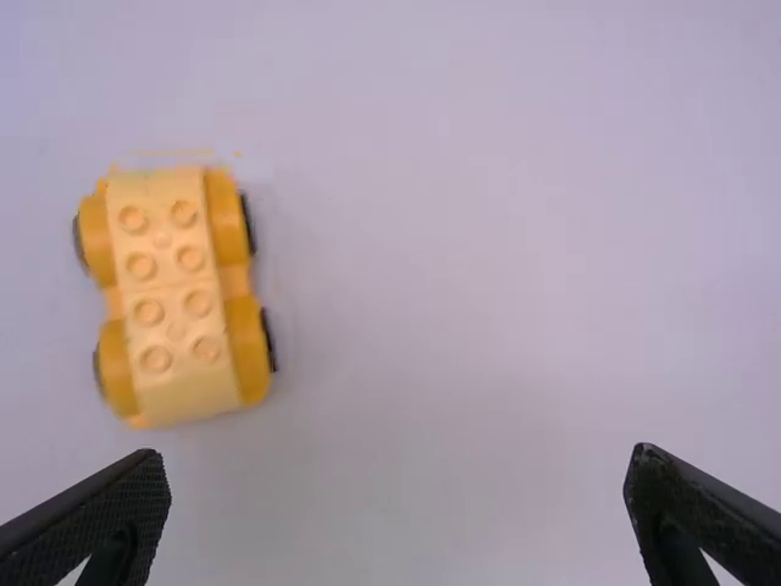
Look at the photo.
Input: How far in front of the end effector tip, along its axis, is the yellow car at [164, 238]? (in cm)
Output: 8.4
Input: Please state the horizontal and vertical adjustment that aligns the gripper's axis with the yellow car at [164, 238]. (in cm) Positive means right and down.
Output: -7.9, -2.0
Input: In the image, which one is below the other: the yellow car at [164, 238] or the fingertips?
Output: the fingertips
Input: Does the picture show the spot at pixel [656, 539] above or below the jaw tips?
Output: below
